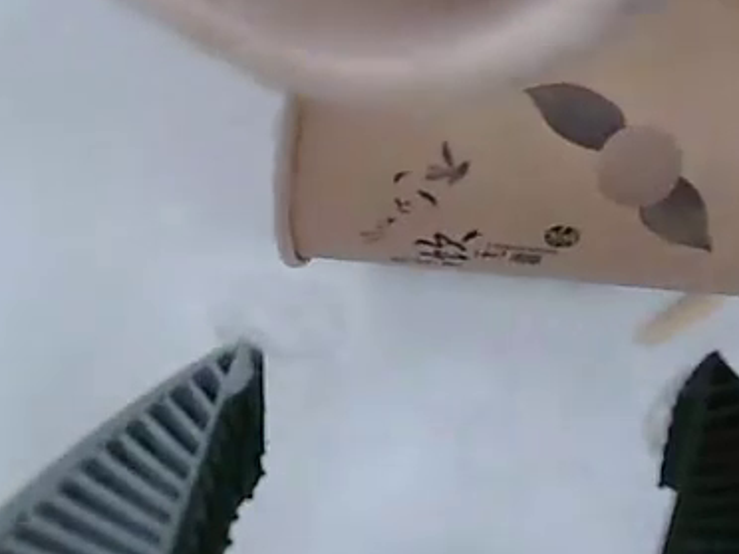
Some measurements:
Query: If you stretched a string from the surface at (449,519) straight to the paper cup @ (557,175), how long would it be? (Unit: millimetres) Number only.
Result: 157
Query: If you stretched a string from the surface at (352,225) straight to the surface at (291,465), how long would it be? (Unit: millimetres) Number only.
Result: 138
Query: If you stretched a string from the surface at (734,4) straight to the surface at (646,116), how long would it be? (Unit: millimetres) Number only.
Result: 24
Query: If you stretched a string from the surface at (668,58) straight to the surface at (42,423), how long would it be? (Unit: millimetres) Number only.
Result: 225
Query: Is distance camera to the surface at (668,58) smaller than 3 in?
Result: Nope
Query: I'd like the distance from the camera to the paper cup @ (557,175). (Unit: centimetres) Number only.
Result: 15.3
